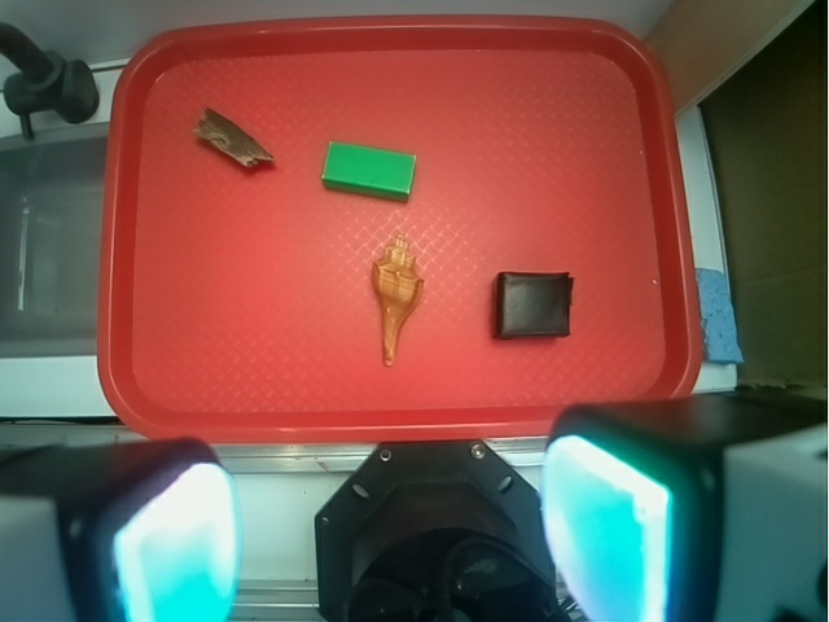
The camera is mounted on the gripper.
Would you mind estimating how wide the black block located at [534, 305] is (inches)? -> 1.9 inches
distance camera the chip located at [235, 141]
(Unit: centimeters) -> The depth is 29.0 centimeters.
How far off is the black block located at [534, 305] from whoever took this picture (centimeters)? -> I'd say 27.3 centimeters.
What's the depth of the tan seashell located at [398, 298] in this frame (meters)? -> Somewhere near 0.275 meters.
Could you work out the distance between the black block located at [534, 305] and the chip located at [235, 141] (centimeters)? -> I get 23.1 centimeters.
